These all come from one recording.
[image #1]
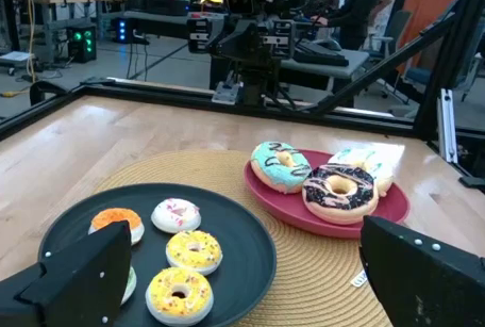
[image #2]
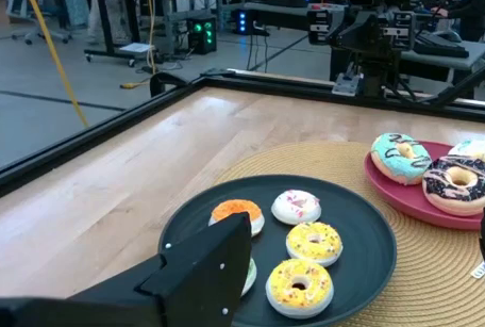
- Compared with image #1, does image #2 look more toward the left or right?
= left
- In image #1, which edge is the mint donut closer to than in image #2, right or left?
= left
